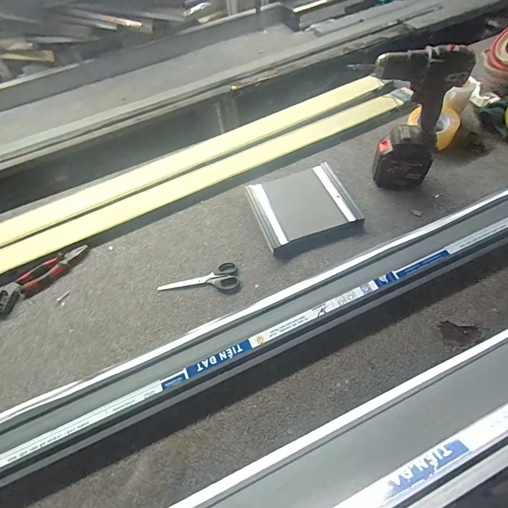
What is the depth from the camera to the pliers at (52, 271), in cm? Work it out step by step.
Edge pixels: (18, 291), (88, 249)
Real size parallel to the image plane ≈ 18.7 cm
Size in the image = √((88 - 18)² + (291 - 249)²) = 82 px
Focal length ≈ 300 px
Depth = focal length · real size / size in the image = 300 · 18.7 / 82 = 68.4 cm
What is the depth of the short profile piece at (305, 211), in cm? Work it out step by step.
Edge pixels: (260, 228), (350, 195)
Real size parallel to the image plane ≈ 22.9 cm
Size in the image = √((350 - 260)² + (228 - 195)²) = 96 px
Depth = focal length · real size / size in the image = 300 · 22.9 / 96 = 71.6 cm
